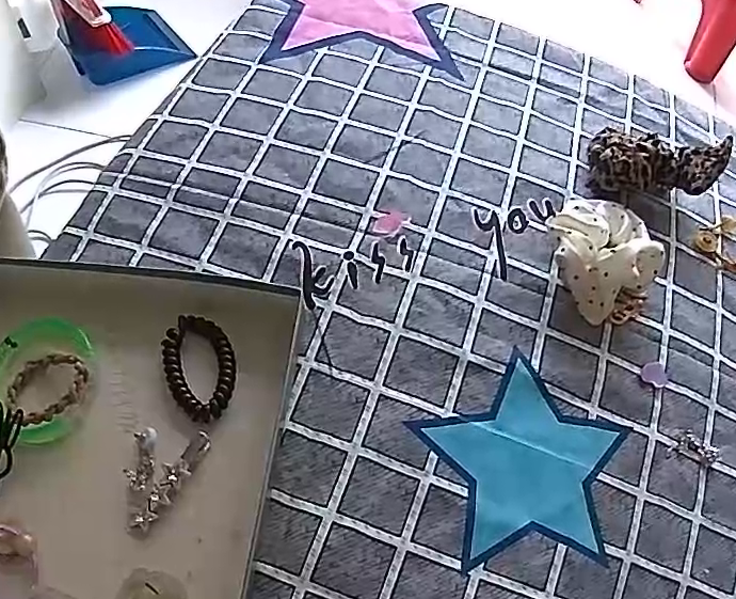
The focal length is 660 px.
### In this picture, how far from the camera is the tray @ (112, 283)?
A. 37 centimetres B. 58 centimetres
A

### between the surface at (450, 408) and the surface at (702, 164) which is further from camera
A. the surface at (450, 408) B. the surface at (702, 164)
B

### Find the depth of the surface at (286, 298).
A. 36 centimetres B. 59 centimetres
A

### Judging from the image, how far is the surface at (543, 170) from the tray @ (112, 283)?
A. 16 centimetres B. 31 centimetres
B

